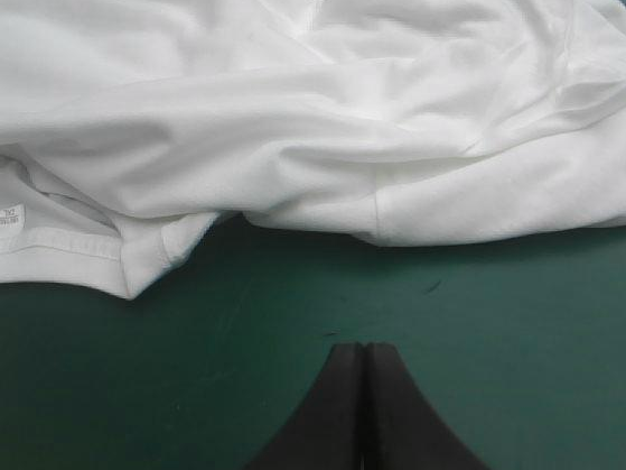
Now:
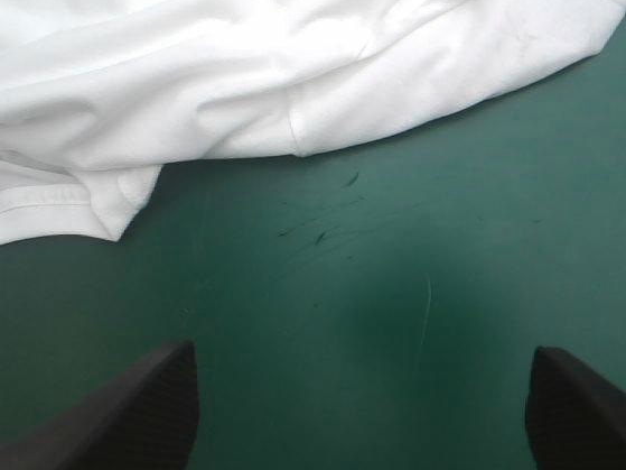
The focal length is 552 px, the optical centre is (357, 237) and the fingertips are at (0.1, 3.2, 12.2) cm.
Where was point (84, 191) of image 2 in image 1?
[118, 245]
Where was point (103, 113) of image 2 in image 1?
[179, 145]
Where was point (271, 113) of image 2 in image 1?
[357, 186]
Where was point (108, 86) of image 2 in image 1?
[195, 115]
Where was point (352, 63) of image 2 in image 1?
[455, 158]
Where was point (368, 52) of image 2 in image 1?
[475, 152]
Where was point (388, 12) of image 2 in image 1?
[502, 122]
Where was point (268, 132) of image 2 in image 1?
[348, 204]
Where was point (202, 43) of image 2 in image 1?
[304, 102]
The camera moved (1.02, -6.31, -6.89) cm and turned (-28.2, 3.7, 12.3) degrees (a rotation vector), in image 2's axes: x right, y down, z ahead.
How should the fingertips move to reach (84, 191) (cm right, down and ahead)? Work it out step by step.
Match in image 1: (118, 245)
Lens distortion: small
Without the rotation = (118, 245) rotated by (28.2, -3.7, -12.3) degrees = (24, 15)
Disparity in y = 15 − 191 = -176 px
Pixels from centre = 15 − 237 = -222 px
Depth = (focal length × move down − pixels from centre × move ahead) ÷ disparity = (552 × (-6.31) − (-222) × (-6.89)) ÷ (-176) = (-3483.12 − 1529.58) ÷ (-176) = -5012.7 ÷ (-176) = 28.5 cm
Right of the camera ≈ -13.9 cm
Down from the camera ≈ -2.4 cm
From the fingertips = (right, down, depth) − fingertips = (-13.9, -2.4, 28.5) − (0.1, 3.2, 12.2) = (-14.0, -5.6, 16.3) cm
Is that point where the fingertips would close? no
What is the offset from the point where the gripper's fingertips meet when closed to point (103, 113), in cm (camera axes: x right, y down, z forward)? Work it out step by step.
Match in image 1: (179, 145)
Lens distortion: small
Without the rotation = (179, 145) rotated by (28.2, -3.7, -12.3) degrees = (39, -133)
Disparity in y = -133 − 113 = -246 px
Pixels from centre = -133 − 237 = -370 px
Depth = (focal length × move down − pixels from centre × move ahead) ÷ disparity = (552 × (-6.31) − (-370) × (-6.89)) ÷ (-246) = (-3483.12 − 2549.3) ÷ (-246) = -6032.42 ÷ (-246) = 24.5 cm
Right of the camera ≈ -11.1 cm
Down from the camera ≈ -5.4 cm
From the fingertips = (right, down, depth) − fingertips = (-11.1, -5.4, 24.5) − (0.1, 3.2, 12.2) = (-11.2, -8.6, 12.3) cm
Is that point where the fingertips would close? no
